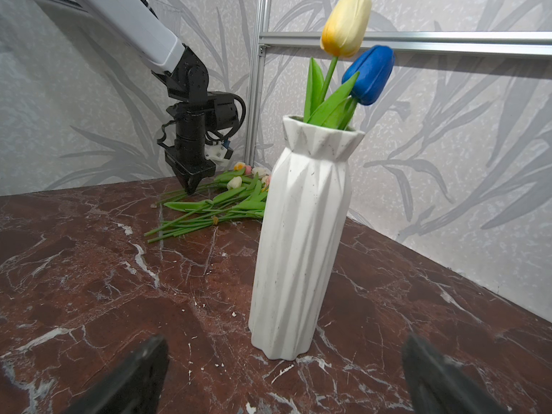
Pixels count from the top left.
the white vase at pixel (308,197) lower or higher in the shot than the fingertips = Higher.
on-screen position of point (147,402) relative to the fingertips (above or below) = Below.
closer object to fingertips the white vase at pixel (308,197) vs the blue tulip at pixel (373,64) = The white vase.
